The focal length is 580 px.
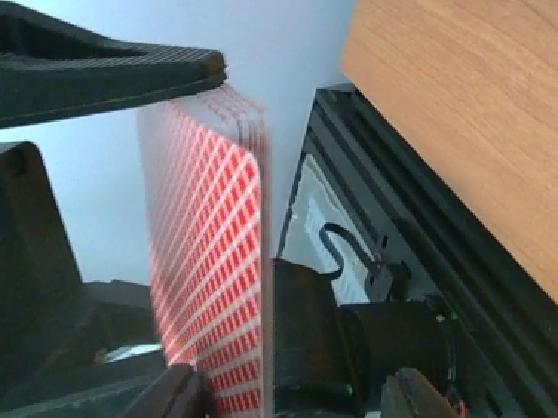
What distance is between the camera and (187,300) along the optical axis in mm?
115

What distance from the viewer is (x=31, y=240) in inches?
6.79

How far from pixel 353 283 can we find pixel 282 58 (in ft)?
0.733

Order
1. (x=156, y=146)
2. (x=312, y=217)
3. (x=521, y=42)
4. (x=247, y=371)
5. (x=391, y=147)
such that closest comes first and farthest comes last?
(x=247, y=371) → (x=156, y=146) → (x=521, y=42) → (x=391, y=147) → (x=312, y=217)

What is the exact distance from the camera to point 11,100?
11.0cm

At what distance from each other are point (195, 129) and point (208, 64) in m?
0.020

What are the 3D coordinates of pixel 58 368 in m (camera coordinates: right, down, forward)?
(-0.057, 0.041, 0.153)

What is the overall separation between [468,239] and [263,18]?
287mm

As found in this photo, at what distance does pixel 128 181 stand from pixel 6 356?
0.440 metres

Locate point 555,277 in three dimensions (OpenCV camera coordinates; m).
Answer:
(0.130, 0.032, 0.270)

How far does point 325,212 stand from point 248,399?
1.502ft

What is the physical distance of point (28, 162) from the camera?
17.3 centimetres

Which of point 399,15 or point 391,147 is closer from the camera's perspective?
point 399,15

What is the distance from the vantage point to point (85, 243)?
618mm

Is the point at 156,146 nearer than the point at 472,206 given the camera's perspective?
Yes

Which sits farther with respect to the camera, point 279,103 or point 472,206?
point 279,103

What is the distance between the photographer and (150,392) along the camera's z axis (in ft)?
0.260

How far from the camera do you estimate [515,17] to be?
11.80 inches

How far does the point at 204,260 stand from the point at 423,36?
1.074ft

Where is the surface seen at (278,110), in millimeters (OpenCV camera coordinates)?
(-1, -98, 578)

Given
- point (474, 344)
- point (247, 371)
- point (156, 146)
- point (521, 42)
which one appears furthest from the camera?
point (474, 344)

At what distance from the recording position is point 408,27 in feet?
1.324

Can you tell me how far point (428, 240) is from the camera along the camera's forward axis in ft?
1.247
